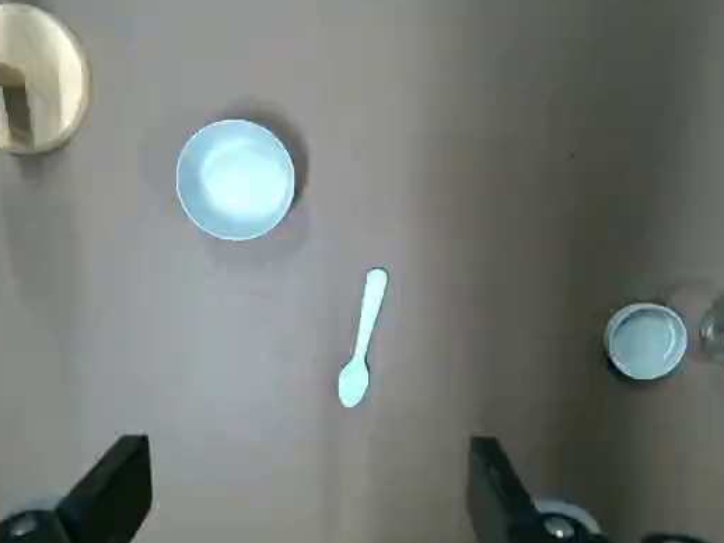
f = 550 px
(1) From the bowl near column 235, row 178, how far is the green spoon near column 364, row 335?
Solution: 22.2cm.
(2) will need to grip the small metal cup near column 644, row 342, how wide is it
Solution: 9.2cm.
